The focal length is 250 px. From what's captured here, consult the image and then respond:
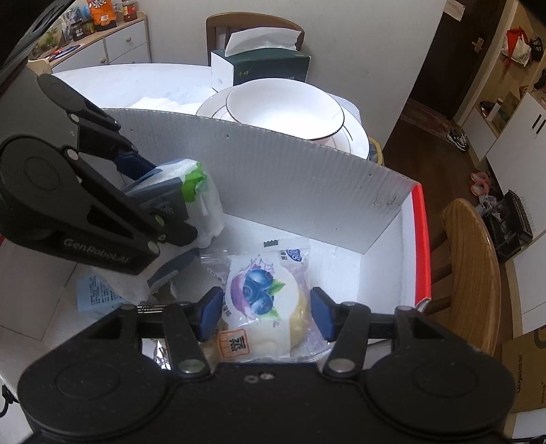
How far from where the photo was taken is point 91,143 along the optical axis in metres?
0.127

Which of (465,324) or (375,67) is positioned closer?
(465,324)

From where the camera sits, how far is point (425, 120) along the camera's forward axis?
1.945 m

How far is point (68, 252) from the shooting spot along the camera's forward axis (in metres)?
0.075

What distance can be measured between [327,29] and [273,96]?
2.855 feet

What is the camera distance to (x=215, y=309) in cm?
11.5

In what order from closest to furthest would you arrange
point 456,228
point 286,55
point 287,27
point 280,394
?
1. point 280,394
2. point 456,228
3. point 286,55
4. point 287,27

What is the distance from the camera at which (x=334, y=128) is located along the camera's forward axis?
0.698ft

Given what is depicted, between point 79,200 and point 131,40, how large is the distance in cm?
128.2

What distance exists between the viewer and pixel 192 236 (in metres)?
0.170

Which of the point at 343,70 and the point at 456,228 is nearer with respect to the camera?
the point at 456,228

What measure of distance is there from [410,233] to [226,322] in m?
0.126

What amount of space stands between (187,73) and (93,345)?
527mm

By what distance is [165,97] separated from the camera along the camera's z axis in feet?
1.215

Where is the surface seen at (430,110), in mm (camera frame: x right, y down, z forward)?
(1763, -1332, 2095)

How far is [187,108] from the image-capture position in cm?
34.7

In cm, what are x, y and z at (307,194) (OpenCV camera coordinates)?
(3.2, -3.1, 20.0)

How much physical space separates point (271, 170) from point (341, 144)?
11.2 centimetres

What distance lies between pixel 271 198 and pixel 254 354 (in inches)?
5.24

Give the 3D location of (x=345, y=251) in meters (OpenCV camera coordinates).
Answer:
(0.077, 0.017, 0.244)

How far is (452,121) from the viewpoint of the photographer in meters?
2.034

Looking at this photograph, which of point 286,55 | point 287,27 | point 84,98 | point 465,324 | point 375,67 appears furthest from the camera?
point 375,67
